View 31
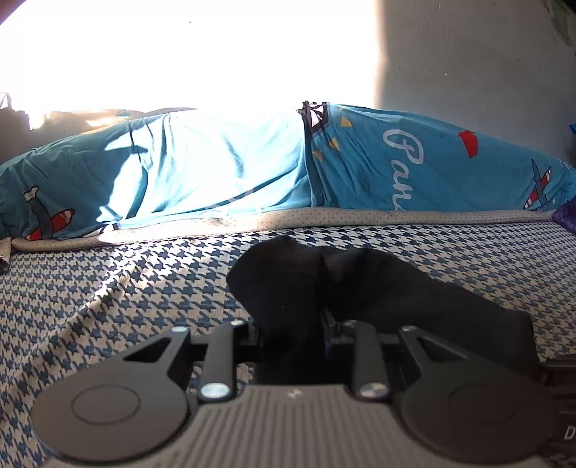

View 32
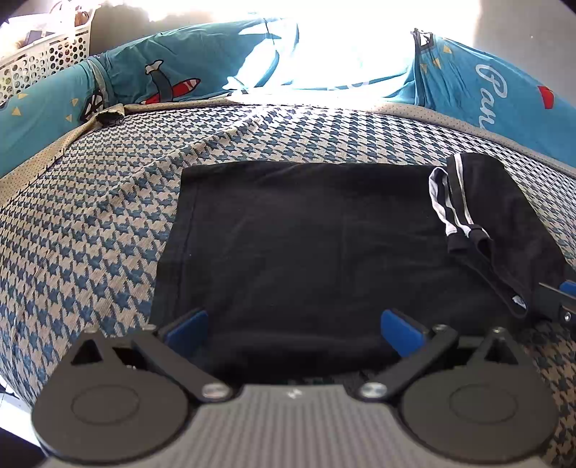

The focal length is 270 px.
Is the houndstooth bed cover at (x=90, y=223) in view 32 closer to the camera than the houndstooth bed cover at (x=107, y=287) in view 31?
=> Yes
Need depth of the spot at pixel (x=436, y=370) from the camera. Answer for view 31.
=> 6.1 centimetres
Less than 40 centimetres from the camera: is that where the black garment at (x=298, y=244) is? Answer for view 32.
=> Yes
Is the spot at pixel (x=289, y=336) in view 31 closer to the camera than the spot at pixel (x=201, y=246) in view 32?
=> Yes
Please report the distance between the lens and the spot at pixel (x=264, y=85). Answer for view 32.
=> 43.8 centimetres
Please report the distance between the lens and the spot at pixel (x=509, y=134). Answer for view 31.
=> 48.7 centimetres
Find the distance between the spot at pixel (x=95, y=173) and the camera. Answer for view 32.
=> 28.1 centimetres
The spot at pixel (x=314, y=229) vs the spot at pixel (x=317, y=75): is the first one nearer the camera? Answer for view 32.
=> Yes
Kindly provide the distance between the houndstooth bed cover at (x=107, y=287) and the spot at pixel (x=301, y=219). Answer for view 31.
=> 27.8 centimetres
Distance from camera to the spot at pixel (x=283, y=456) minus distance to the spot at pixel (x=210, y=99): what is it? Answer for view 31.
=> -36.2 centimetres
